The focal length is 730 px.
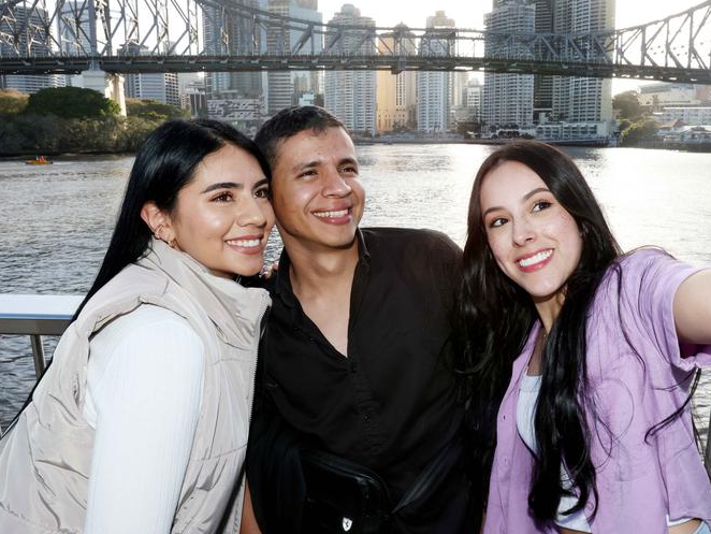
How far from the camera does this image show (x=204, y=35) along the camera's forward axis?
64.8 m

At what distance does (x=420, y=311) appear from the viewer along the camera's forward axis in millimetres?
1638

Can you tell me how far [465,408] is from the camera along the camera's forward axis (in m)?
1.63

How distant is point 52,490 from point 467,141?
6971 cm

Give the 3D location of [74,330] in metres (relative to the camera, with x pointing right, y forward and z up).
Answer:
(-0.44, 1.14, -0.10)

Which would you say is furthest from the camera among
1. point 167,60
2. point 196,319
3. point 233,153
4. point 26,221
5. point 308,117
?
point 167,60

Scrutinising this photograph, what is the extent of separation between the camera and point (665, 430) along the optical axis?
4.23 ft

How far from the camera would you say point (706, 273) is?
1.17 m

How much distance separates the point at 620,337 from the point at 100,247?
1848 centimetres

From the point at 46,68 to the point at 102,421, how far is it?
1862 inches

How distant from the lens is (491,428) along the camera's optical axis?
1614 millimetres

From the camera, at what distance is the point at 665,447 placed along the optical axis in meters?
1.29

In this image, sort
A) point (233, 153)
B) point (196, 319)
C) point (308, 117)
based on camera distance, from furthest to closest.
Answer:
point (308, 117)
point (233, 153)
point (196, 319)

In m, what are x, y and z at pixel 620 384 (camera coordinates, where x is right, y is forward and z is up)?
(0.46, 1.27, -0.20)

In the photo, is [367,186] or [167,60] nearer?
[367,186]

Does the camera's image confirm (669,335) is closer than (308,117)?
Yes

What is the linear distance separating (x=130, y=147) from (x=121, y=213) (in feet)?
163

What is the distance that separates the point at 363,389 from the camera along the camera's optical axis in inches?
61.4

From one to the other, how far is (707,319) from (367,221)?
20.2m

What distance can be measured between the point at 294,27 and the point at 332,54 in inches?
197

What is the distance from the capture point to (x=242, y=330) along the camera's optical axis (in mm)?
1307

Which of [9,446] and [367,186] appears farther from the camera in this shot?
[367,186]

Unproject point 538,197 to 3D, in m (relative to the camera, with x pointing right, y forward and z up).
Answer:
(0.36, 1.43, 0.14)
